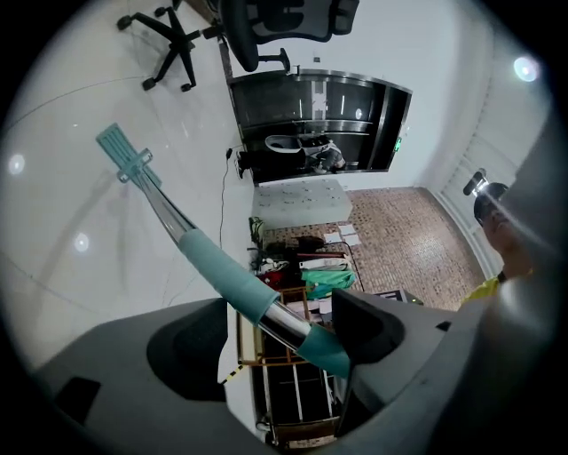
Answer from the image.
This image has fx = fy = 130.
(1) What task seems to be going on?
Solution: Holding a teal-handled tool, perhaps a mop or squeegee
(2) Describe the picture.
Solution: A fisheye view from a gripper shows its dark jaws holding a teal and silver tool over a shiny pale floor, with an office chair, a cluttered area and a person at the edge.
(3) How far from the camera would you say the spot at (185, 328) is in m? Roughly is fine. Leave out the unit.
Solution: 0.06
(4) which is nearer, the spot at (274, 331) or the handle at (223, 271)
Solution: spot at (274, 331)
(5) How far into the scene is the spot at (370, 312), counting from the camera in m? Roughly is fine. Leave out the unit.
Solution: 0.06
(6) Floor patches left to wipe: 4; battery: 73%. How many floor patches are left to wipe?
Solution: There are 4 floor patches left to wipe.
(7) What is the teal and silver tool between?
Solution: The gripper's jaws
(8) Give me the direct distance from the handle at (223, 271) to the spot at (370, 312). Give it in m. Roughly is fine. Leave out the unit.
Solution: 0.11
